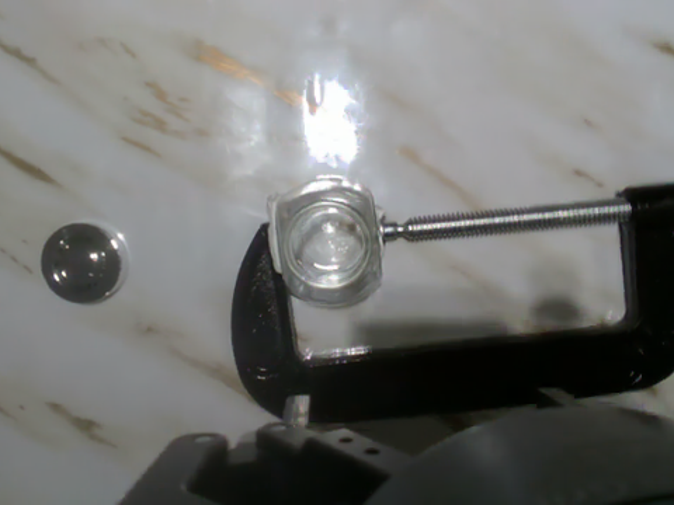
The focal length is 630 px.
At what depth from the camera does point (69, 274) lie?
42.7cm

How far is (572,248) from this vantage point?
428 mm

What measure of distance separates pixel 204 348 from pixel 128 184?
4.83 inches

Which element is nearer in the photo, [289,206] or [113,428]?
[289,206]

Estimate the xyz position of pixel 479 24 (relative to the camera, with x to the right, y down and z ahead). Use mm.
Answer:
(92, -148, 418)

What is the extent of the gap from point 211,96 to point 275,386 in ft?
0.650

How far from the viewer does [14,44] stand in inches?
16.51

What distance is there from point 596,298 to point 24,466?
41.0 cm

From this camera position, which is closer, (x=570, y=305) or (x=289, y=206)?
(x=289, y=206)

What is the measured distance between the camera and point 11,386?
435 millimetres

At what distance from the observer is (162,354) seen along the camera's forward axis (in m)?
0.432

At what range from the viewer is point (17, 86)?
1.381 feet

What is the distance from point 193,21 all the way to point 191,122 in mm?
66

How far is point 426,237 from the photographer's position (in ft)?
1.371

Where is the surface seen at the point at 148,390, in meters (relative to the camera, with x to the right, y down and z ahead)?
(-0.130, 0.096, 0.435)

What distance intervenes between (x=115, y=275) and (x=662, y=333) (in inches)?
14.18

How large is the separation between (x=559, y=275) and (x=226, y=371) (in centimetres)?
23.3

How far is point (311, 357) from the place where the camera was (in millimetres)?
430

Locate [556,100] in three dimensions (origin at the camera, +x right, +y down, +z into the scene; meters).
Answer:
(0.143, -0.099, 0.421)

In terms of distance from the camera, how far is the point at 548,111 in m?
0.421
